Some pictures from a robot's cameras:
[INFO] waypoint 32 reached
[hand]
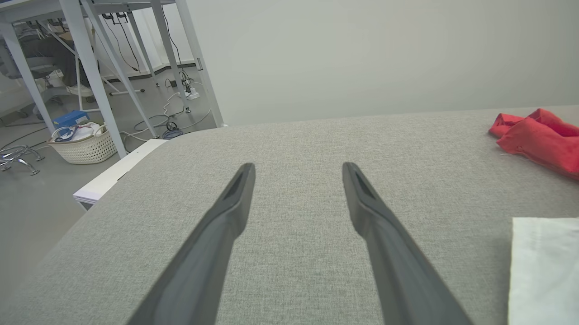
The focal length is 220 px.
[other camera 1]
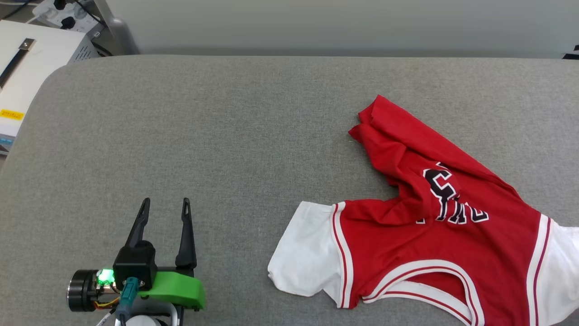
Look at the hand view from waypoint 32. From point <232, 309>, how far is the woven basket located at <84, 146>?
1325 mm

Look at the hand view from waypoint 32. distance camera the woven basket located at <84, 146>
1057 mm

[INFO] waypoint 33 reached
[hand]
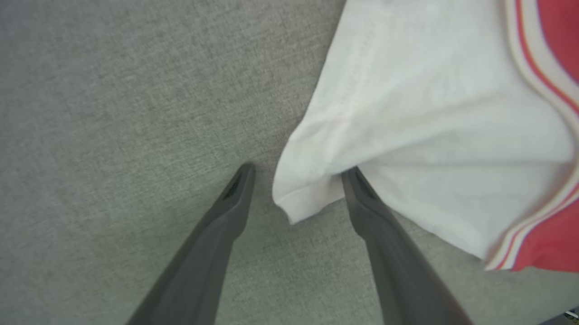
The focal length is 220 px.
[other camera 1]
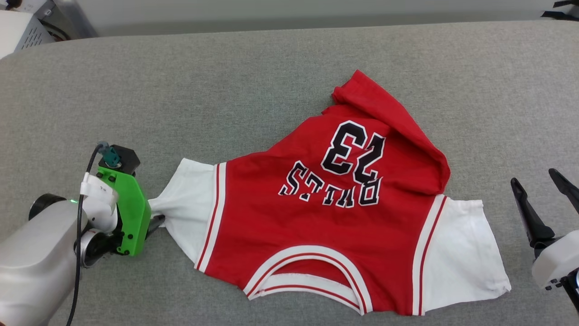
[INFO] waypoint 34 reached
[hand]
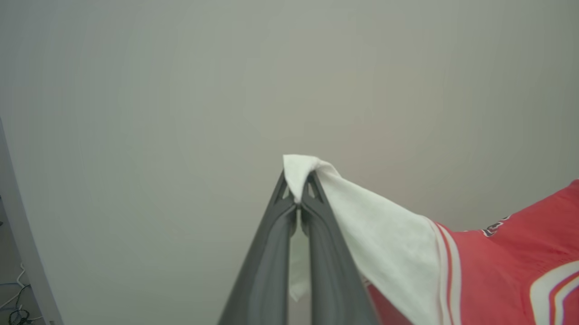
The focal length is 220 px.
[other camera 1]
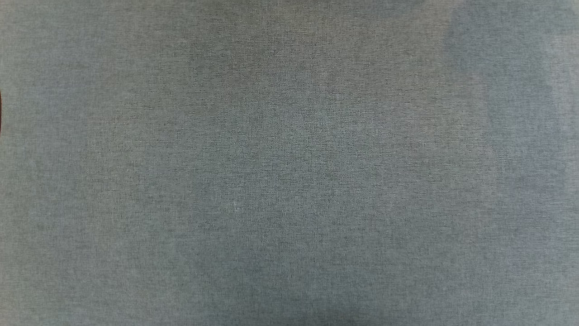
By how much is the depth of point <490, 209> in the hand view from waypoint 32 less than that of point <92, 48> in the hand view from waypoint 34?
100 mm

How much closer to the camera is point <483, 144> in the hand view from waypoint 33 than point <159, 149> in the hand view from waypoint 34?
253 mm

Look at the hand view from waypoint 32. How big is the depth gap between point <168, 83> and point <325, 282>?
2139 mm

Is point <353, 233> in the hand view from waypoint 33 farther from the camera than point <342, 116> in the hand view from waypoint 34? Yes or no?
no

